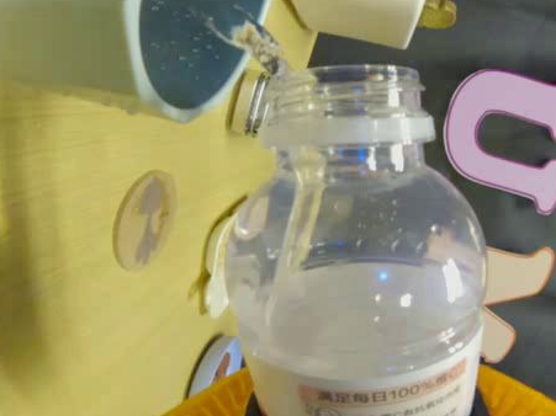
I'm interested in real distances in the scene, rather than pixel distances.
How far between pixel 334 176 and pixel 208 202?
1.197 feet

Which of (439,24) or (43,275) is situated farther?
(439,24)

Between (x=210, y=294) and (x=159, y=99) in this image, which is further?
(x=210, y=294)

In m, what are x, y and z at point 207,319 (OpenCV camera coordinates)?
(-0.104, 0.175, 0.541)

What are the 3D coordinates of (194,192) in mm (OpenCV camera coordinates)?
(-84, -17, 394)

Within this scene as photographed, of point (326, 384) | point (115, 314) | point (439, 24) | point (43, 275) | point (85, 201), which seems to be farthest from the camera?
point (439, 24)

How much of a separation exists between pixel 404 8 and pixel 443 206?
0.377 meters

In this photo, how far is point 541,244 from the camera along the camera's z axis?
758mm

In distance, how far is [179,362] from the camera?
1.528 ft

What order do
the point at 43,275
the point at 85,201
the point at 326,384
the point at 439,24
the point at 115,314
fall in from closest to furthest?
the point at 326,384 < the point at 43,275 < the point at 85,201 < the point at 115,314 < the point at 439,24

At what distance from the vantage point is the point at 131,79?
0.085 metres

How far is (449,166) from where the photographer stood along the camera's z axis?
77.4 cm

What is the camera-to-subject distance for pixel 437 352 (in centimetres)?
7.9

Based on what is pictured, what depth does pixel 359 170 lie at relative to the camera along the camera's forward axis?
8.7 cm

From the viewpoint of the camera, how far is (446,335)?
8.0 centimetres

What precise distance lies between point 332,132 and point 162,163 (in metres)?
0.255

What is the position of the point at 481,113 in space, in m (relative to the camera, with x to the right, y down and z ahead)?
(0.416, -0.231, 0.745)

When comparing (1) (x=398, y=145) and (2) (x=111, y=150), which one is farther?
(2) (x=111, y=150)

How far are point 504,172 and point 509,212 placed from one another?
0.100 m

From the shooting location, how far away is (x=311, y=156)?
0.089 metres

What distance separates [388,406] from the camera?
0.262 ft

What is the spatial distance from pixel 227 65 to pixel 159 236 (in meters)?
0.242

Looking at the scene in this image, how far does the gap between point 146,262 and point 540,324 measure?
35.90 inches
